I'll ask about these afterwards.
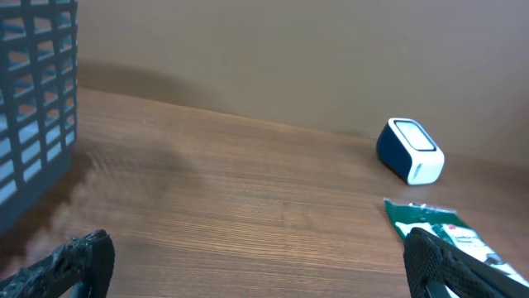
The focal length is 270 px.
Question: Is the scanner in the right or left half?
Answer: Right

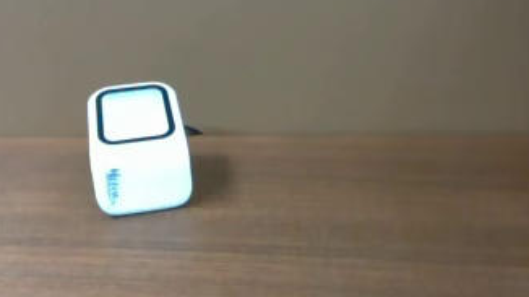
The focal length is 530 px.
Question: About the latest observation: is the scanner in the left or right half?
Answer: Left

